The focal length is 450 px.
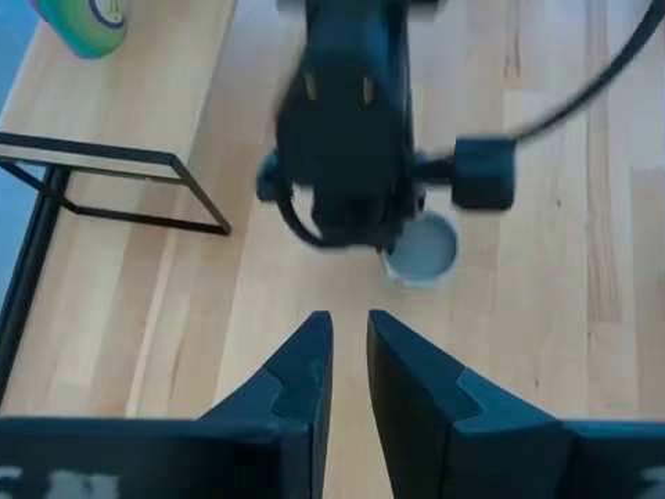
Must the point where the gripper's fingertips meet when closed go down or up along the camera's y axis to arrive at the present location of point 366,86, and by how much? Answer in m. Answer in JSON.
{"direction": "up", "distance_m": 0.090}

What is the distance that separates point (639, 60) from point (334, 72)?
1.790ft

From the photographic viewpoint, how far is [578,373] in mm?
465

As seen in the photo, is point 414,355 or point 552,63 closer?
point 414,355

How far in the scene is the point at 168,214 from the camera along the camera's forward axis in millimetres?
530

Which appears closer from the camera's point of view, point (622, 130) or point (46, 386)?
point (46, 386)

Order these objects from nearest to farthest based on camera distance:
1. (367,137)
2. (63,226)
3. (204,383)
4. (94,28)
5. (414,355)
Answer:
(414,355)
(367,137)
(94,28)
(204,383)
(63,226)

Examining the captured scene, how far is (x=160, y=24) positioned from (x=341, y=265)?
306 millimetres

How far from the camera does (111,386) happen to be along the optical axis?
0.477 m

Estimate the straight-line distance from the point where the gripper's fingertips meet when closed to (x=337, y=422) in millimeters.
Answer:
384

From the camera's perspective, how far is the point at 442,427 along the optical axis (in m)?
0.061

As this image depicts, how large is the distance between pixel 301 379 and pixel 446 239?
0.347m

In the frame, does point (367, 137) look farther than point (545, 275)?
No

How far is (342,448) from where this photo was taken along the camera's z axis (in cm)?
45.3

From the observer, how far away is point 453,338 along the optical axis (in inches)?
18.84

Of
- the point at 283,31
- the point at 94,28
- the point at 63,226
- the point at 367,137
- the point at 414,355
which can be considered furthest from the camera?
the point at 283,31

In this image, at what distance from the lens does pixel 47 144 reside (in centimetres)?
35.8

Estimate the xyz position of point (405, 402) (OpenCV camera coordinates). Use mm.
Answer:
(12, 26, 76)

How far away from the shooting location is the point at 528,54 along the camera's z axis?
570 millimetres

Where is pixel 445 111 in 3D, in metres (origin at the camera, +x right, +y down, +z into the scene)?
(0.136, -0.167, 0.553)

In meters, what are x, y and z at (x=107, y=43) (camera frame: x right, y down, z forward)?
(-0.212, -0.194, 0.409)

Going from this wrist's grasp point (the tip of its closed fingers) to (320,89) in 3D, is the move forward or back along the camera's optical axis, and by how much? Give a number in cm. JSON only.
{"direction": "forward", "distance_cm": 8.6}

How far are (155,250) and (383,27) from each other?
39.8cm

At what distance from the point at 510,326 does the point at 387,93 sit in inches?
14.14

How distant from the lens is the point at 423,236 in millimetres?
404

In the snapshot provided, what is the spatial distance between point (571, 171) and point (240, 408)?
0.556 metres

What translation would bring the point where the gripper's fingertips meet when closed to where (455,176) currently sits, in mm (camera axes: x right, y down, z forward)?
(78, -69, 195)
